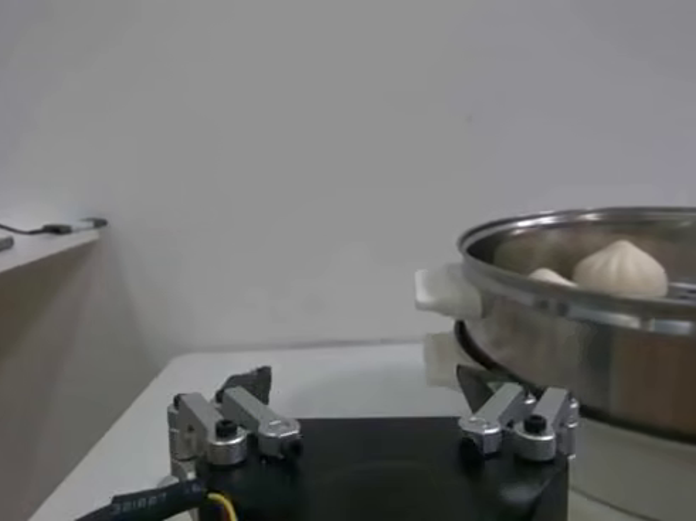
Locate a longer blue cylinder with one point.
No longer blue cylinder in this image
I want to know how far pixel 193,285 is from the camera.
71.0 cm
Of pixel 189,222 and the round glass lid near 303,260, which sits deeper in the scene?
Not found
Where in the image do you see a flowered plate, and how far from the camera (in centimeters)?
Can't see any flowered plate
